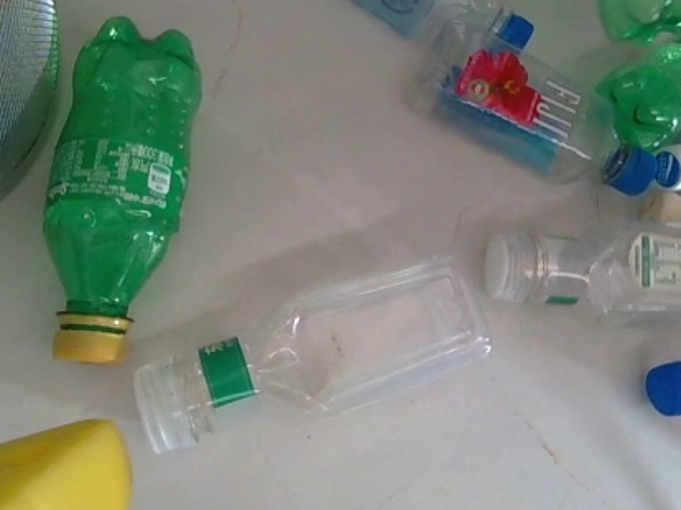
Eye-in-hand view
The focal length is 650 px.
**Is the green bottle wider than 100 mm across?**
no

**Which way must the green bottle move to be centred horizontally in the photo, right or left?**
right

